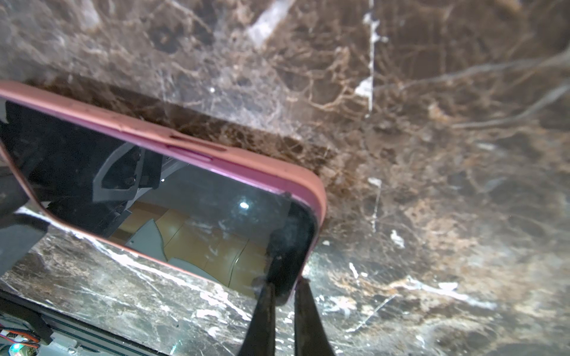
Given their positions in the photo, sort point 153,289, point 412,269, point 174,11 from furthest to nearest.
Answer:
1. point 153,289
2. point 412,269
3. point 174,11

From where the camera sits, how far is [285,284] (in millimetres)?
89

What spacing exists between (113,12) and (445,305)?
17.7 cm

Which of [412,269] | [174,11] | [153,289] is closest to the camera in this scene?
[174,11]

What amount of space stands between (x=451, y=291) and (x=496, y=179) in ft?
0.185

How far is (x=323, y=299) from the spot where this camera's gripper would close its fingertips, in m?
0.035

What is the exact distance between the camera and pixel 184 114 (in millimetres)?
78

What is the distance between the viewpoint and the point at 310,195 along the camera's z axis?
6.8 centimetres

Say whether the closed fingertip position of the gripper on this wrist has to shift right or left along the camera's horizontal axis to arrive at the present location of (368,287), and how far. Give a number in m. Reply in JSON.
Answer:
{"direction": "right", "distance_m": 0.044}

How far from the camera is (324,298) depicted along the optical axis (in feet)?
0.374

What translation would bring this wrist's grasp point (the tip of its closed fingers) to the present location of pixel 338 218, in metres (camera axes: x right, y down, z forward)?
(0.024, -0.033, -0.008)

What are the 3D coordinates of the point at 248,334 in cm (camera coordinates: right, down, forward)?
(-1.2, 4.7, 6.3)

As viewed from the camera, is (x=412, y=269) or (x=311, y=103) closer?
(x=311, y=103)

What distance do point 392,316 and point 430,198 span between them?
74mm

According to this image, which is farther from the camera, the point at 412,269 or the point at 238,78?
the point at 412,269

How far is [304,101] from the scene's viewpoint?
0.219 ft

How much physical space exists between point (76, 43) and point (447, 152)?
0.443 feet

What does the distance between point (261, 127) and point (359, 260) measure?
7.3 centimetres

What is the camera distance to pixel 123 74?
0.075 meters

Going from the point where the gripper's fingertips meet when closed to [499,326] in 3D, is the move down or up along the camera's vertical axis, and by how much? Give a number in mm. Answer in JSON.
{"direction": "down", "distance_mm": 18}

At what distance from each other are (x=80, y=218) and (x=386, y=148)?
0.469 ft

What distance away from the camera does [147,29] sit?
6.6 centimetres

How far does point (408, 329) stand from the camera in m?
0.112

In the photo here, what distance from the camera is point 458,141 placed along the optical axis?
63 mm

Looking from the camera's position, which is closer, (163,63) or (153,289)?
(163,63)

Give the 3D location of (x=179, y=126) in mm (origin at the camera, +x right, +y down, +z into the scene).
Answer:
(-43, -19, 80)

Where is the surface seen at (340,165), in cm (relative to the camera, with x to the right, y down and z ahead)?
(2.1, -0.4, 7.5)
